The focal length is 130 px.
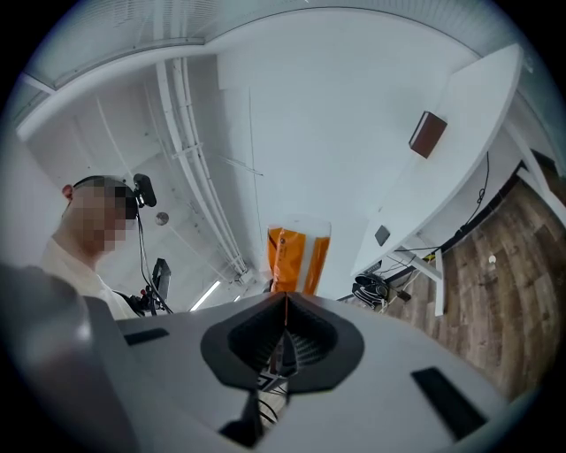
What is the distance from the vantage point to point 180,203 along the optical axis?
2.55 meters

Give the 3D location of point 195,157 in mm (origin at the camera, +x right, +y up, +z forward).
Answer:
(-1191, 888, 1444)

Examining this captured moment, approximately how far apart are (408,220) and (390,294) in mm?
1572

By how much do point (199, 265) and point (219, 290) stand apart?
2.05 m

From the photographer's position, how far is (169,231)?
2.56 metres

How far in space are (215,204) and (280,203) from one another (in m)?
1.21

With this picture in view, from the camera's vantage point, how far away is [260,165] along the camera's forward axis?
5.231ft

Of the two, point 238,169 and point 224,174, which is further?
point 224,174

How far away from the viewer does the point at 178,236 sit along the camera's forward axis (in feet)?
9.16

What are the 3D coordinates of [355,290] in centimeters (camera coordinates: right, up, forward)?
(97.3, -92.8, 164.5)

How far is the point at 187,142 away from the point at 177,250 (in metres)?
2.87

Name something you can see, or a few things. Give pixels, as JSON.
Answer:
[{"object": "orange packet", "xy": [297, 256]}, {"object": "box", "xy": [428, 134]}]

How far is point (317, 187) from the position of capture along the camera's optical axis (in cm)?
134.2

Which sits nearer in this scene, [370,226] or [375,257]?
[375,257]

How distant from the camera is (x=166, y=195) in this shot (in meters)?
2.21

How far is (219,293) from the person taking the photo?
5092mm

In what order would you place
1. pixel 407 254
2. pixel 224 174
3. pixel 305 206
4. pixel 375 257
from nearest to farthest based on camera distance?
pixel 375 257 → pixel 407 254 → pixel 305 206 → pixel 224 174

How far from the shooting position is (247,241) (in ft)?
11.69
